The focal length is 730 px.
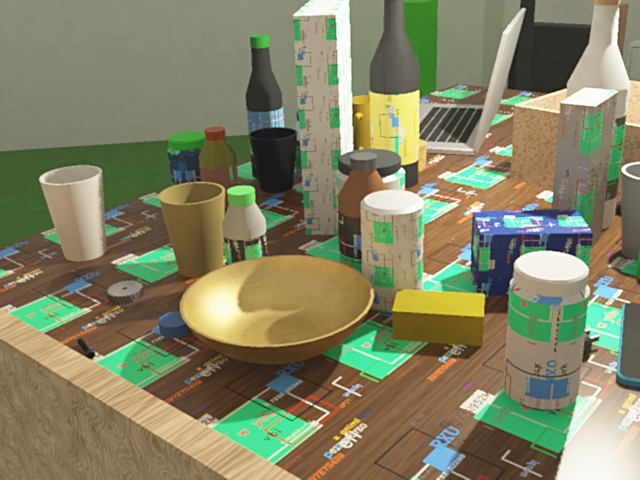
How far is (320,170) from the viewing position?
0.96 meters

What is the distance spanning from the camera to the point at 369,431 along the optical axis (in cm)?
61.2

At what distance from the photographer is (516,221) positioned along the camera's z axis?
819 millimetres

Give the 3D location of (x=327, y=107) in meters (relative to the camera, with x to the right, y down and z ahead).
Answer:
(0.010, -0.168, 0.928)

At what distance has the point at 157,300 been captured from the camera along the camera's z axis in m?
0.85

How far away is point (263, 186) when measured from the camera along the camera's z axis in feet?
3.84

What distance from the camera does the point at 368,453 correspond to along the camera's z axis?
58.7 cm

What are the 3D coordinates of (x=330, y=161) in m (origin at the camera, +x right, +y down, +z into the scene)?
(0.014, -0.103, 0.957)

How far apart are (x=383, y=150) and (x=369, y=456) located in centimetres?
46.1

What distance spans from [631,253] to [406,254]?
0.31 m

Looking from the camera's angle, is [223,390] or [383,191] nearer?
[223,390]

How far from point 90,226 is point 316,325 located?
35.6 cm

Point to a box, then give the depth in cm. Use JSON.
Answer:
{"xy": [584, 155], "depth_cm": 83.9}

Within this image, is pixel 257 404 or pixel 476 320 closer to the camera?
pixel 257 404

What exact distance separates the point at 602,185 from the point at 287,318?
0.43 m

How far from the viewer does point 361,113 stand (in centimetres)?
124.8

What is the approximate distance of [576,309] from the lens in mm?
584

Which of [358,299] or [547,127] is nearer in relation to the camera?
[358,299]

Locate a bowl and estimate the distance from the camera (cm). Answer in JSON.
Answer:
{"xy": [277, 307], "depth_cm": 80.4}
